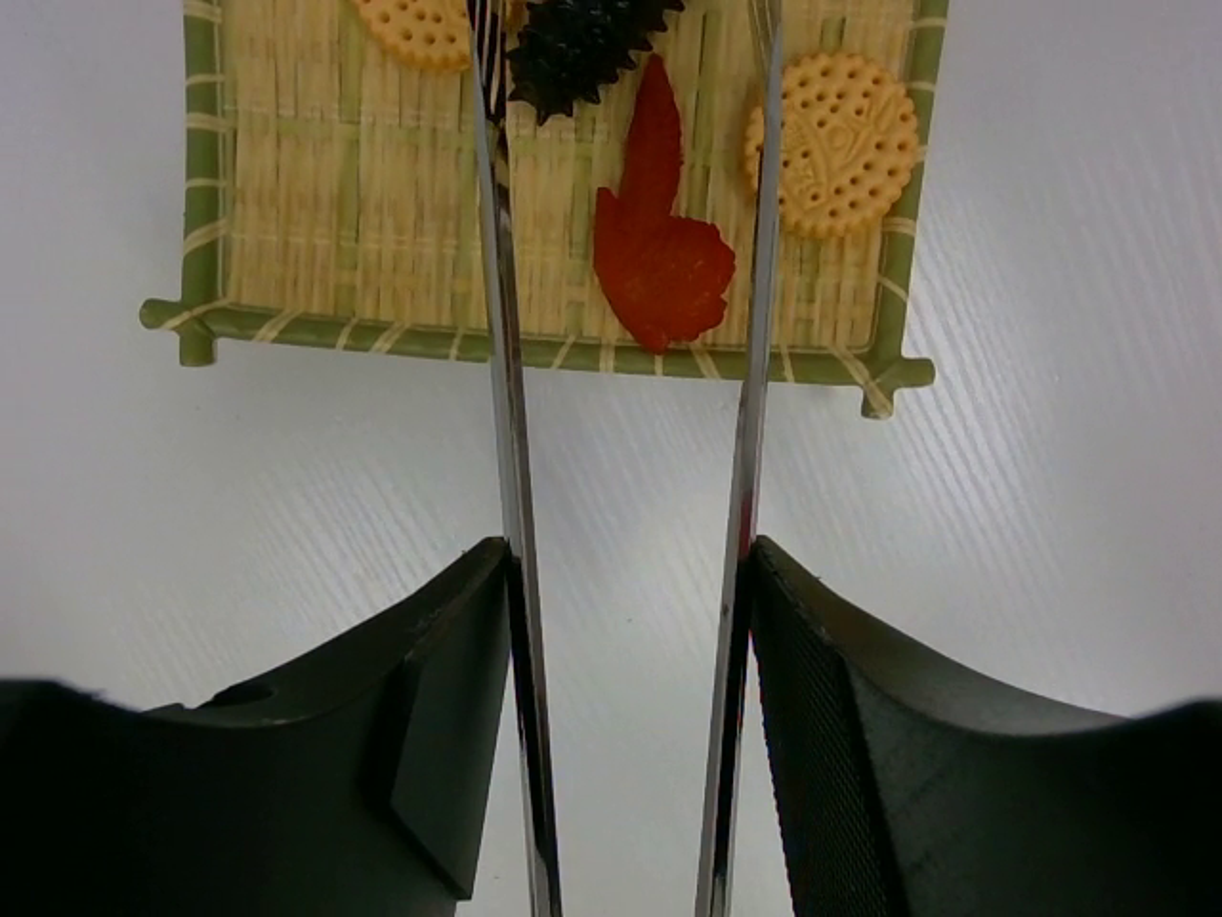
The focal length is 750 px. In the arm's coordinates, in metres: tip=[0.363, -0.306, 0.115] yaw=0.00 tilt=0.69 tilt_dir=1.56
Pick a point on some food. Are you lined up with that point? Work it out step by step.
Food: pixel (663, 266)
Where the gripper would land if lowered straight down: (628, 466)
Error right in the image ≈ 0.011 m
Error up in the image ≈ 0.061 m
Image right, in the arm's axes = (cos(yaw), sin(yaw)) = (cos(0.00), sin(0.00)) = (1.000, 0.000)
Image up, in the arm's axes = (-sin(yaw), cos(yaw)) = (0.000, 1.000)
Move = error right · image right + error up · image up = 0.011 · (1.000, 0.000) + 0.061 · (0.000, 1.000) = (0.011, 0.061) m
New position = tip + move = (0.363, -0.306) + (0.011, 0.061) = (0.374, -0.245) m
Distance to move = √(0.011² + 0.061²) = 0.062 m
Lined up (within 0.02 m)? 0.062 ≥ 0.02, so no
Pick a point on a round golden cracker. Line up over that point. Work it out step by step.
Round golden cracker: pixel (850, 142)
Where the gripper would land if lowered straight down: (628, 466)
Error right in the image ≈ 0.061 m
Error up in the image ≈ 0.094 m
Image right, in the arm's axes = (cos(yaw), sin(yaw)) = (cos(0.00), sin(0.00)) = (1.000, 0.000)
Image up, in the arm's axes = (-sin(yaw), cos(yaw)) = (0.000, 1.000)
Move = error right · image right + error up · image up = 0.061 · (1.000, 0.000) + 0.094 · (0.000, 1.000) = (0.061, 0.094) m
New position = tip + move = (0.363, -0.306) + (0.061, 0.094) = (0.424, -0.212) m
Distance to move = √(0.061² + 0.094²) = 0.112 m
Already lined up (within 0.02 m)? 0.112 ≥ 0.02, so no
